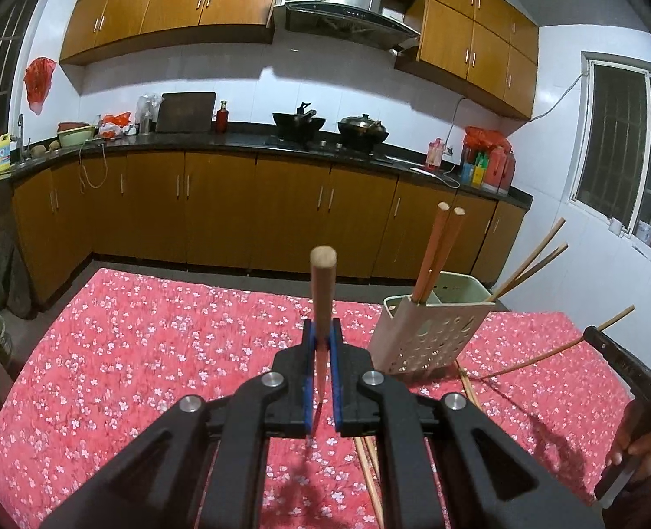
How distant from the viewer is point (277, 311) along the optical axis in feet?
1.340

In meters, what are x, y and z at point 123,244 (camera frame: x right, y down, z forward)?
(-1.248, -0.118, 1.304)

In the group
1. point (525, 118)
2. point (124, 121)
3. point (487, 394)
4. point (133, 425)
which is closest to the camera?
point (133, 425)

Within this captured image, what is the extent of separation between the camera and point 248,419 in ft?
0.198

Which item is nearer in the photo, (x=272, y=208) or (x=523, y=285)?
(x=272, y=208)

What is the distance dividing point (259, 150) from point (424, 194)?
939 millimetres

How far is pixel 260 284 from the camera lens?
1.531m

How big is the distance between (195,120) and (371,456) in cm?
193.9

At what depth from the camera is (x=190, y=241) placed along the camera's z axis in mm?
1377

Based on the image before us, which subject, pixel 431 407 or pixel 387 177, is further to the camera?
pixel 387 177

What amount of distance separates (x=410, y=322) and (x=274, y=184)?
1.188 m

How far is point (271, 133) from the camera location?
5.378ft

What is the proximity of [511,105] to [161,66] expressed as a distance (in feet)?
8.463

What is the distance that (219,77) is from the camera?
1.388 metres

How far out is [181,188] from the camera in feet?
3.989

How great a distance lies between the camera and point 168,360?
0.279 m

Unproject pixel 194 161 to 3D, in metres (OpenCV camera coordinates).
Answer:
(-0.659, -0.520, 1.157)

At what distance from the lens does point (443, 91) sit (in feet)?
5.324

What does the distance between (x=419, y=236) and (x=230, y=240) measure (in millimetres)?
1122

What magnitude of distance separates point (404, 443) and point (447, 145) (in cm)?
227.7

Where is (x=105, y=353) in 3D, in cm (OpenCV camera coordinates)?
(-29.0, 11.8, 24.8)

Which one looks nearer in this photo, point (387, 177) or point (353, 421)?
point (353, 421)

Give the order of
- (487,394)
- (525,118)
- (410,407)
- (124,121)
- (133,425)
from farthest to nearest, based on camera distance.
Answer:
(525,118), (124,121), (487,394), (133,425), (410,407)
